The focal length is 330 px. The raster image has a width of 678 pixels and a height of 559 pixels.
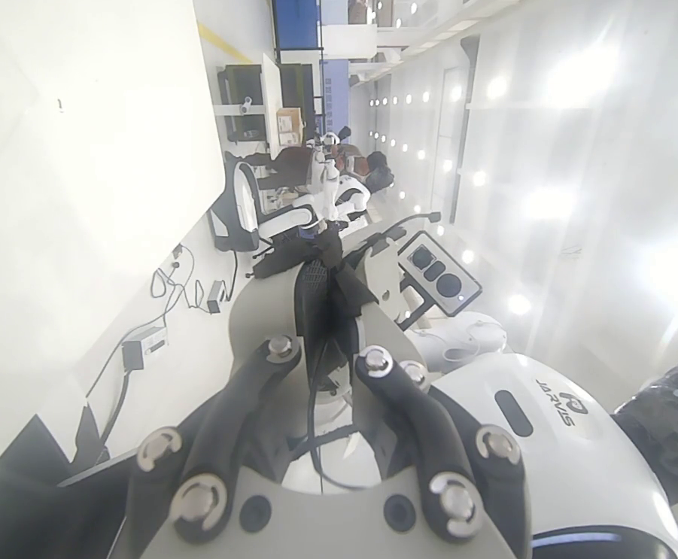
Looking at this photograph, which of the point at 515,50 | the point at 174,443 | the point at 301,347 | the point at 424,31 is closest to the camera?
the point at 174,443

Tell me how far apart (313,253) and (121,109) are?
1.403 feet

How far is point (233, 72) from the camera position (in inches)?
118.14

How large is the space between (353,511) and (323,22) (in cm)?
649.8

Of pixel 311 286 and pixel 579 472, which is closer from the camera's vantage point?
pixel 311 286

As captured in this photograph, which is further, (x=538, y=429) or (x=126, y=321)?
(x=126, y=321)

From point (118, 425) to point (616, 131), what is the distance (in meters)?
4.798

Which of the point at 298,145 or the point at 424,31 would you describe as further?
the point at 424,31

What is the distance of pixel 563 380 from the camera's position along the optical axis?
49.1 centimetres

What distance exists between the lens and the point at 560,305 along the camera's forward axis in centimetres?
393.1

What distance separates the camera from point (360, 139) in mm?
6615

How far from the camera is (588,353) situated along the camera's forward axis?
3599 mm

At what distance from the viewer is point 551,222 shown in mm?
4063

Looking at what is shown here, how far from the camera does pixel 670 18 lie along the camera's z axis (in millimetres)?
3074

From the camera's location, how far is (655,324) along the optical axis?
118.90 inches

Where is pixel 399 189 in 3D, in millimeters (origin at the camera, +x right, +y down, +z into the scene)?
(1245, -1842, 6819)

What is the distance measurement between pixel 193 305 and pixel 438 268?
2275 mm

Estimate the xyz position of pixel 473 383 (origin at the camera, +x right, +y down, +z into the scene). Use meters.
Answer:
(0.207, 0.158, 0.519)

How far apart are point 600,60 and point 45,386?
5171mm

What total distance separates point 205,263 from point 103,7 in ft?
7.503

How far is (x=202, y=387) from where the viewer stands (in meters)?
2.363

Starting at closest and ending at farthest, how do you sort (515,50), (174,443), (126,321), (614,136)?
(174,443) → (126,321) → (614,136) → (515,50)

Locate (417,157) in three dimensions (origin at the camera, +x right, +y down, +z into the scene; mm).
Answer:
(1558, -2440, 6644)
